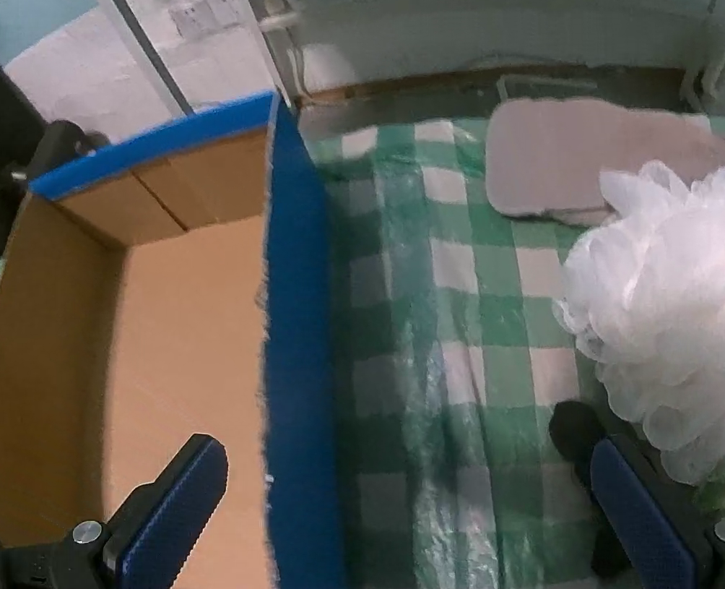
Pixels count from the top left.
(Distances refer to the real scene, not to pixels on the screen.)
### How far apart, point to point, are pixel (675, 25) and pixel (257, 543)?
Approximately 105.6 cm

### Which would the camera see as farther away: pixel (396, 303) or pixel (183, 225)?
Pixel (183, 225)

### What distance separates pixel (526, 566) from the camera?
Approximately 19.3 cm

